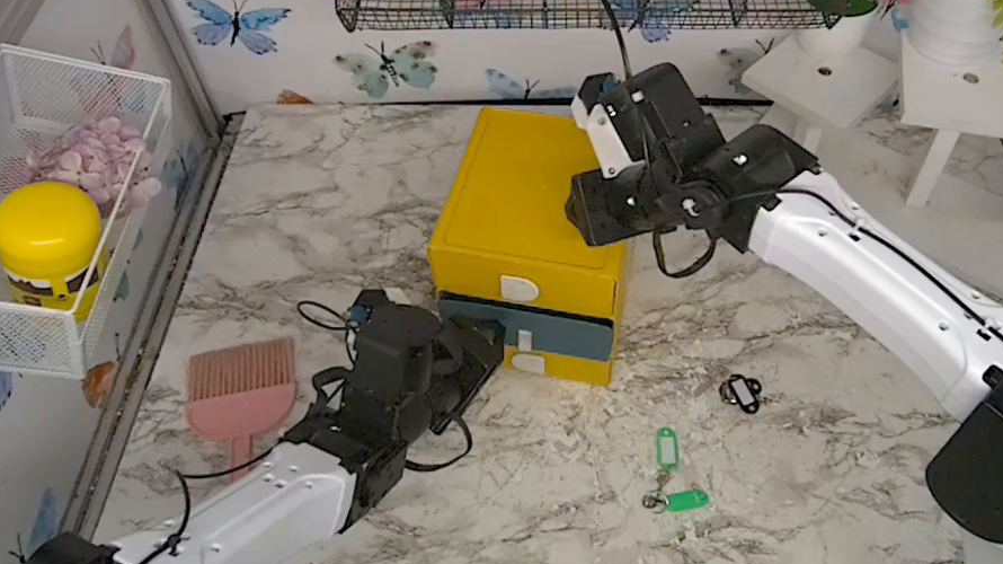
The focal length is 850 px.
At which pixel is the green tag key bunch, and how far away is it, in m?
(668, 442), 0.928 m
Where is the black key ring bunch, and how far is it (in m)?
(742, 390), 0.963 m
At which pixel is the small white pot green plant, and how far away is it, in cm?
(840, 9), 104.1 cm
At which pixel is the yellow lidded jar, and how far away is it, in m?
(46, 235), 0.646 m
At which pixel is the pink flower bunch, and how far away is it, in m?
(103, 158), 0.701 m
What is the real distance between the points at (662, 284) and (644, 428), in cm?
19.4
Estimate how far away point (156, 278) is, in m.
1.120
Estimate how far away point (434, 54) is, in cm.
121.4
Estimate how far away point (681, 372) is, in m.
0.983
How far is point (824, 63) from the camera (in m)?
1.077
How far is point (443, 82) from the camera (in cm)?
125.7
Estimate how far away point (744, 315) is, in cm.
103.4
